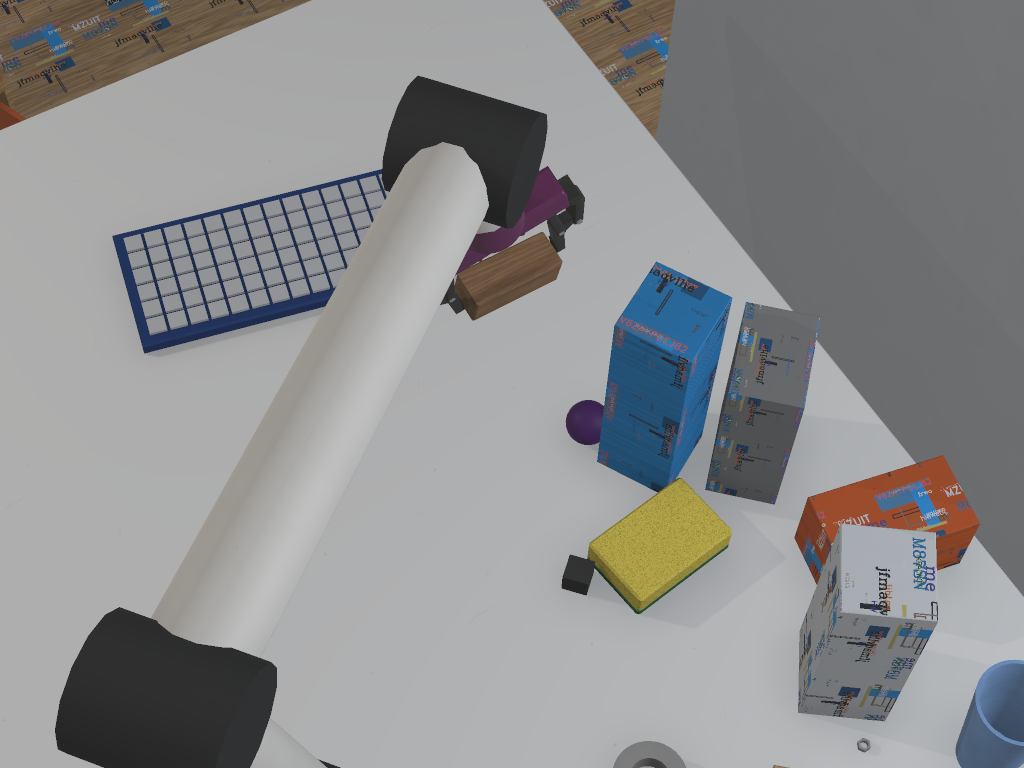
farther from lens, the box at column 762, row 402 or the keyboard at column 245, row 260:
the keyboard
pixel column 193, row 228 distance from lens:
1.73 m
sensor-to-pixel column 859, row 683 distance:
1.45 m
camera-nearest of pixel column 137, row 260 and pixel column 888, row 650:
pixel column 888, row 650
pixel column 766, row 429 z distance from camera:
1.51 m
pixel column 861, row 505 z-depth:
1.53 m
